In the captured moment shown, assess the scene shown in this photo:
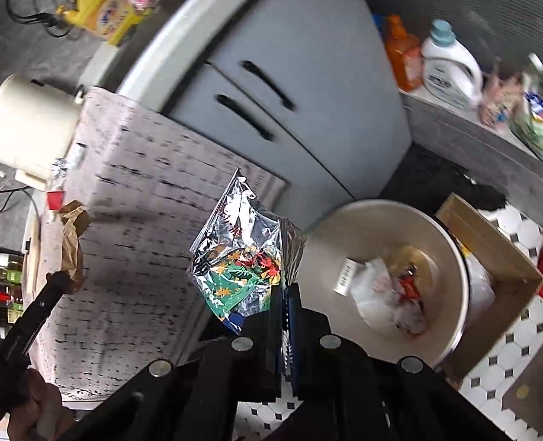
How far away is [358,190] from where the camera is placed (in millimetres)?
754

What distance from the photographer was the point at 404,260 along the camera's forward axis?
1.444 ft

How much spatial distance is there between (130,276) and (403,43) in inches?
29.31

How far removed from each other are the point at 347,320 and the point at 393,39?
0.634 metres

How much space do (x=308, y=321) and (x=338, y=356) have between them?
0.025 metres

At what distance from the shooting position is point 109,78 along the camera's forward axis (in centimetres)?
49.5

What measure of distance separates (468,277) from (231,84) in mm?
378

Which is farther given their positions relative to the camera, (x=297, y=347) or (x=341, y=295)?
(x=341, y=295)

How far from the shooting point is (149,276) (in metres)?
0.384

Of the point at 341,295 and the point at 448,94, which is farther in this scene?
the point at 448,94

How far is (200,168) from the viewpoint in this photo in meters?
0.353

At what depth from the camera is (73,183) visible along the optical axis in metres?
0.346

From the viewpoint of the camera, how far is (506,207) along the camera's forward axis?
678mm

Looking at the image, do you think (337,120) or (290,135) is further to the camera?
(337,120)

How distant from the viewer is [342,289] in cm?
44.9

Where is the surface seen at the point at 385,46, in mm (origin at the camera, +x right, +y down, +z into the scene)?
(271, -423, 498)

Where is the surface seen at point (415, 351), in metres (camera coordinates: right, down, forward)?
(0.217, 0.199, 0.325)

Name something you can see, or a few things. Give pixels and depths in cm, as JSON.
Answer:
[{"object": "round metal trash bin", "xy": [445, 238], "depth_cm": 24.6}, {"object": "cardboard box", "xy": [493, 267], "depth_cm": 55.3}, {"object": "shiny foil snack bag", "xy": [244, 254], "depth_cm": 13.9}]
